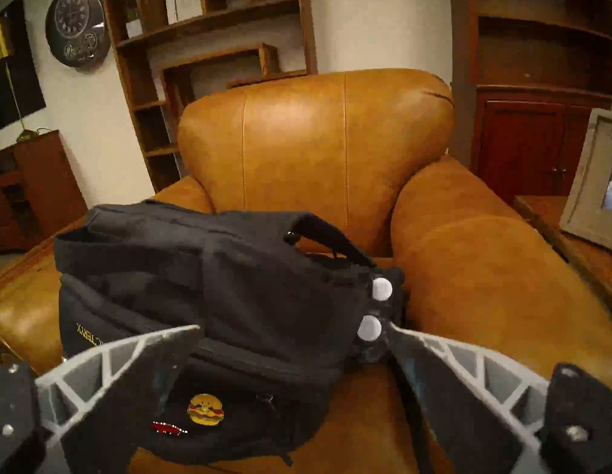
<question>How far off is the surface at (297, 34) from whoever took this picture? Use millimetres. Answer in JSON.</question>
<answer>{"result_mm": 1560}</answer>
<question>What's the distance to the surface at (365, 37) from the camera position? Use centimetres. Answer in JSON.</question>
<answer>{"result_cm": 153.0}</answer>
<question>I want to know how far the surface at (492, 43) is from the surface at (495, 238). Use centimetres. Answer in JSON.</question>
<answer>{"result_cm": 157.3}</answer>
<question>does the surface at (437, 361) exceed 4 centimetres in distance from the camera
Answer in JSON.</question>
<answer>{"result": true}</answer>
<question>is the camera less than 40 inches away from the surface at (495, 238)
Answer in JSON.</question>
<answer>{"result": true}</answer>
